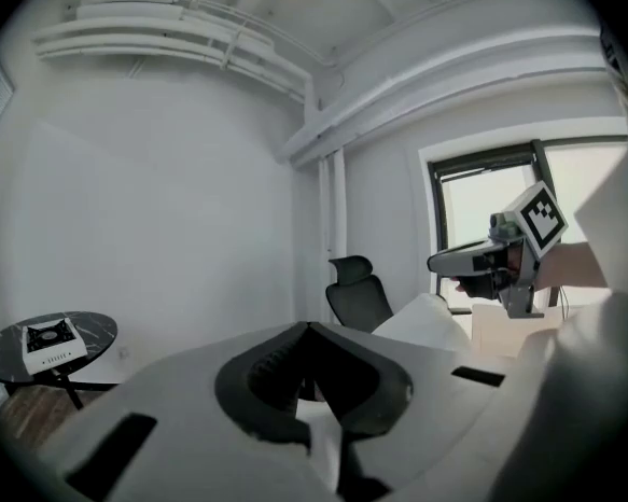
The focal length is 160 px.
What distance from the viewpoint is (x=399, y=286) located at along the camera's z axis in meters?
1.165

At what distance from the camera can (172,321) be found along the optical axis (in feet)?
3.029

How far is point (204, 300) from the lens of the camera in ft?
3.599

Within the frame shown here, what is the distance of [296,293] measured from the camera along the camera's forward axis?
1.683 meters

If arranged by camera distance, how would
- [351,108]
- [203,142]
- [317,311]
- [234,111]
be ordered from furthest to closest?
[317,311] > [234,111] > [203,142] > [351,108]

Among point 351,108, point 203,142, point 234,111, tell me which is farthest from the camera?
point 234,111

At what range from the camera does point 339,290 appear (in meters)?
0.864

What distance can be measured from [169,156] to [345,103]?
1354mm

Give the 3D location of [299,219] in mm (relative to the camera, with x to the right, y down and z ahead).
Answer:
(-150, -344, 1721)

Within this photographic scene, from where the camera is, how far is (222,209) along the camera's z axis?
1.197 meters

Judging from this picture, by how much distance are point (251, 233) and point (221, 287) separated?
20.75 inches

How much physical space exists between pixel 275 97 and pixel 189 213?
1.731m

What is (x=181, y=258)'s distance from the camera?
3.265ft

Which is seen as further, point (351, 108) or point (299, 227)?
point (299, 227)

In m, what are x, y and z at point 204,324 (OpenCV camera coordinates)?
(-0.863, 0.599, 1.080)

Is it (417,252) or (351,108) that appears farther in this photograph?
(417,252)

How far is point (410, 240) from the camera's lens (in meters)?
1.100

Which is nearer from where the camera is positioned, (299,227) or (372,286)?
(372,286)

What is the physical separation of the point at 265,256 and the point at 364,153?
133.7 cm

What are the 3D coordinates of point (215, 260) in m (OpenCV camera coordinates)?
(-0.779, 0.079, 1.170)

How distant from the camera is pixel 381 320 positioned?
3.024 feet

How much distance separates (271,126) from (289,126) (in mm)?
252

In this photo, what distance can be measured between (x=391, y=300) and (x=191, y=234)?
1.633m
